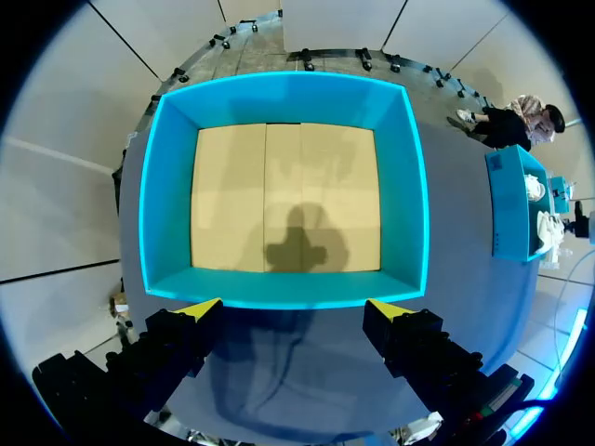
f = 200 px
Question: How much is the distance from the surface at column 363, row 357 to the surface at column 301, row 151?
Answer: about 44 cm

Question: How much is the distance from the surface at column 197, row 213 to the surface at column 305, row 102?
Answer: about 27 cm

Question: How much is the distance from the surface at column 392, row 282 to the surface at column 431, row 104?
Answer: about 177 cm

Question: Out of the surface at column 392, row 282 and the surface at column 363, row 357, which one is the farther away?
Answer: the surface at column 363, row 357

Question: Less than 70 cm from the camera: is that where the surface at column 431, row 104 is? (yes/no)
Answer: no

Question: Range to the surface at column 197, row 213?
Answer: about 34 cm

Question: Give me the range from the camera to the surface at column 378, row 120.
Answer: about 30 cm

Question: When you look at this photo, can you tell me which of the two, the surface at column 301, row 151 or the surface at column 305, row 102, is positioned farther away from the camera that took it?
Answer: the surface at column 301, row 151

